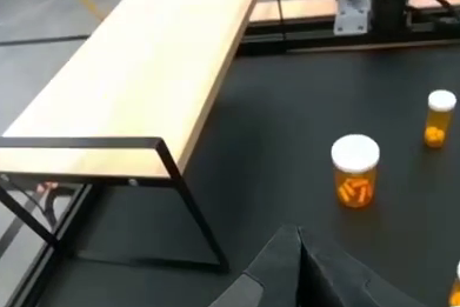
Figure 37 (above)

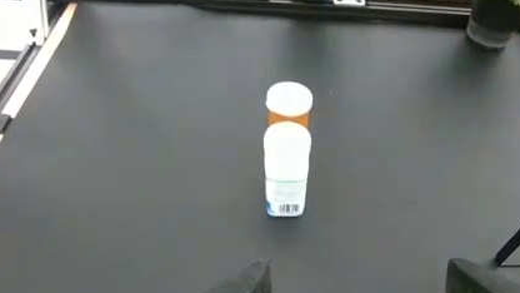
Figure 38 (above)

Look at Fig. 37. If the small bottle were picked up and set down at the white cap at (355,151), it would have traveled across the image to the left.
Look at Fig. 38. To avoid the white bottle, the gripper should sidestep right.
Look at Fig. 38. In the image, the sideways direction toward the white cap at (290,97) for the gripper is left.
